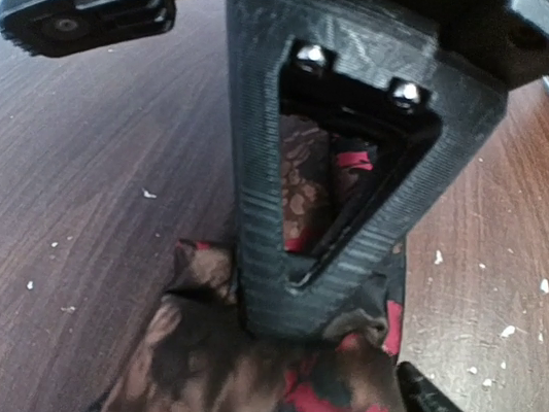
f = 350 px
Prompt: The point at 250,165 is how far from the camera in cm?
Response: The depth of the point at 250,165 is 7.0 centimetres.

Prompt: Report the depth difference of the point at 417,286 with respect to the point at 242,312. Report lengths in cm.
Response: In this image, the point at 417,286 is behind the point at 242,312 by roughly 4.2 centimetres.

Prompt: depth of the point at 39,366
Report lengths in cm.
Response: Relative to the camera, the point at 39,366 sits at a depth of 9.6 centimetres.

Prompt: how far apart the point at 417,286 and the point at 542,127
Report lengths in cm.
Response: Going straight from the point at 417,286 to the point at 542,127 covers 17.7 centimetres.

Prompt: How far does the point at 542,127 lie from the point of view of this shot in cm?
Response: From where the picture was taken, the point at 542,127 is about 19.1 centimetres away.

